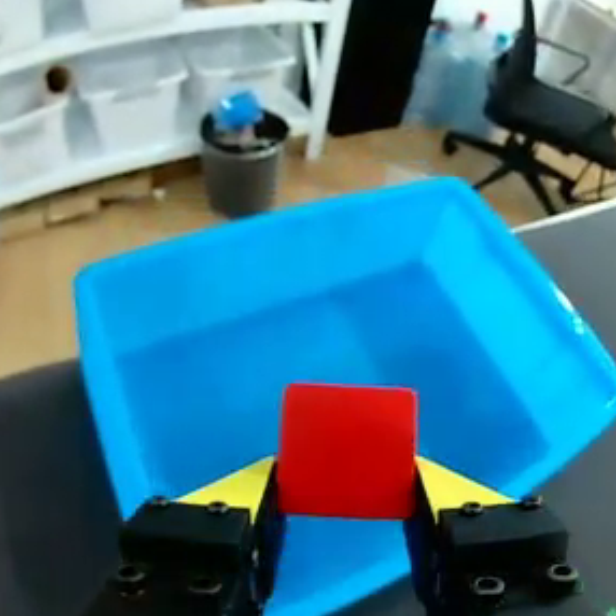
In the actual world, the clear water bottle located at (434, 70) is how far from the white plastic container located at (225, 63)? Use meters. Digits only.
0.834
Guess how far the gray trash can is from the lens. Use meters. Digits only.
1.205
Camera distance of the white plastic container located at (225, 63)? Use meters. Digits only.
1.202
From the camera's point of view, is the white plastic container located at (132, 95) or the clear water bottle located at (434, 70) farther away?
clear water bottle
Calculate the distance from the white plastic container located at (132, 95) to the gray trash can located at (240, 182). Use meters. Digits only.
0.394
